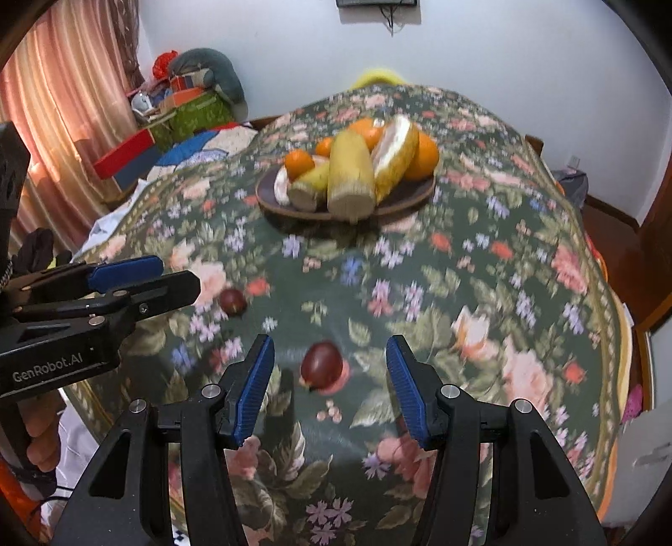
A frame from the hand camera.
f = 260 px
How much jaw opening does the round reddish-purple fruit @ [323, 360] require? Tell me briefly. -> I'd estimate 2.4 centimeters.
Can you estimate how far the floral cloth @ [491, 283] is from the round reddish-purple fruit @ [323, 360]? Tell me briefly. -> Looks like 13.4 centimeters.
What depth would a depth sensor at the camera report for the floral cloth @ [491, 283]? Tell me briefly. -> Roughly 16.6 centimeters from the viewpoint.
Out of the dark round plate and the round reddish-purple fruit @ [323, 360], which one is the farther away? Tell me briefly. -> My answer is the dark round plate.
